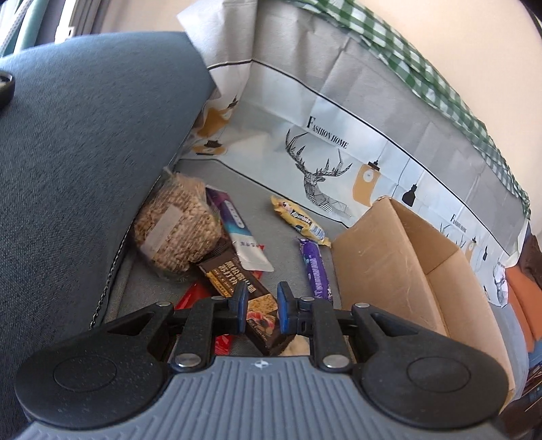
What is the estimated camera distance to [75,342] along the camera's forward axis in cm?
5.6

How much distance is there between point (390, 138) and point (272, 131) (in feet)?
0.999

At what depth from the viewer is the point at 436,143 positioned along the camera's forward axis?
56.4cm

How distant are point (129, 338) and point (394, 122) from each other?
0.662 m

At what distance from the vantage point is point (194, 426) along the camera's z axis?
0.037m

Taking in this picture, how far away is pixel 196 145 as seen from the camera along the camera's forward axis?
17.05 inches

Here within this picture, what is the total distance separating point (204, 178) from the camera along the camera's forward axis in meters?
0.362

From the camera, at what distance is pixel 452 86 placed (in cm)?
54.8

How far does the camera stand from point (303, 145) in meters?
0.542

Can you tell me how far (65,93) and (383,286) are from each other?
0.349m

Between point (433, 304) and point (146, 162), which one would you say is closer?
point (146, 162)

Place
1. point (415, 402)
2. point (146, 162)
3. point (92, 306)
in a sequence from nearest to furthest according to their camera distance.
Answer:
point (415, 402)
point (92, 306)
point (146, 162)

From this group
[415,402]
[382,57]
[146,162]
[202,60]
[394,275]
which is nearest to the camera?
[415,402]

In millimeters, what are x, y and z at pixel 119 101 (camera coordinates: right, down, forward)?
(-96, -84, 133)

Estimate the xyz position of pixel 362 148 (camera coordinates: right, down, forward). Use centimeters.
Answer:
(24.2, -19.0, 56.2)

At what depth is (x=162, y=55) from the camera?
0.217m

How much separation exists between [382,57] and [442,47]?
35.7cm

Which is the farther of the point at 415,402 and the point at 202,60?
the point at 202,60

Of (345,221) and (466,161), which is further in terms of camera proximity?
(466,161)

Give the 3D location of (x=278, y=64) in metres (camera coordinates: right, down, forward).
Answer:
(0.031, -0.323, 0.428)

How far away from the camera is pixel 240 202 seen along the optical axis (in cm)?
36.1

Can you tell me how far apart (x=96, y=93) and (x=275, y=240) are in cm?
28.0

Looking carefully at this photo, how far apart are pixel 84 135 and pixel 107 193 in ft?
0.117
